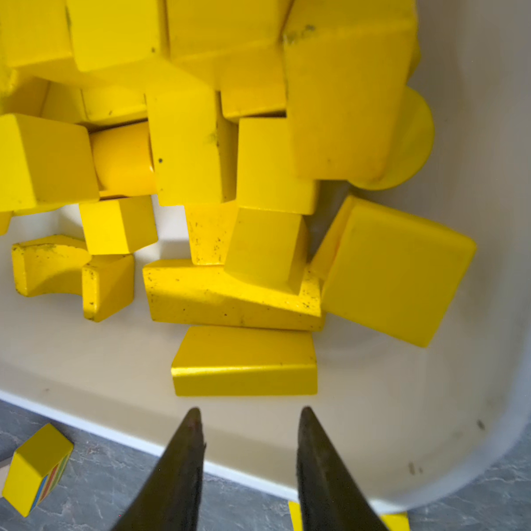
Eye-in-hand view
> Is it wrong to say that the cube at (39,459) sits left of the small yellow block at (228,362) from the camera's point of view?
no
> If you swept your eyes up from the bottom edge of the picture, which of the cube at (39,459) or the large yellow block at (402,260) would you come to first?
the cube
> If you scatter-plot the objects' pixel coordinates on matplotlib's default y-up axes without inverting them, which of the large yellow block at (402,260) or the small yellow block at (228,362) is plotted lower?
the large yellow block
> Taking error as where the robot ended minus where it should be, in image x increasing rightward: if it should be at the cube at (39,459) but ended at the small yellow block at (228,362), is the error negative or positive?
positive
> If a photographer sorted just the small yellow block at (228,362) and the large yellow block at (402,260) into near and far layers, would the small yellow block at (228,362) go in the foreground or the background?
the background
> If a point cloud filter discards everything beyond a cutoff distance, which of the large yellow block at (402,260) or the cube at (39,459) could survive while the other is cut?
the large yellow block
